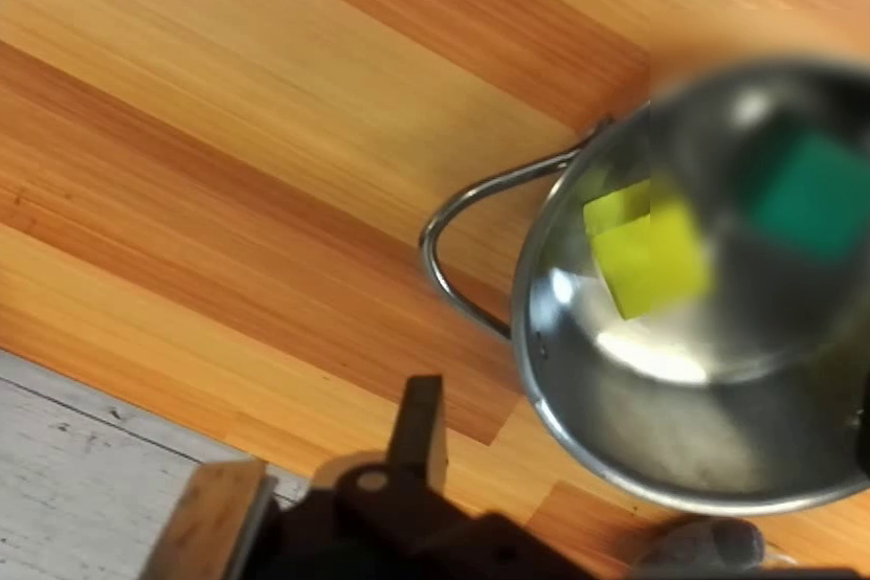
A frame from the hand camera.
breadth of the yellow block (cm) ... 3.1
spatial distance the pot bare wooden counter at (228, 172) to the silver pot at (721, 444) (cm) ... 17.9
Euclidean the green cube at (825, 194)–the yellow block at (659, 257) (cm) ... 5.3
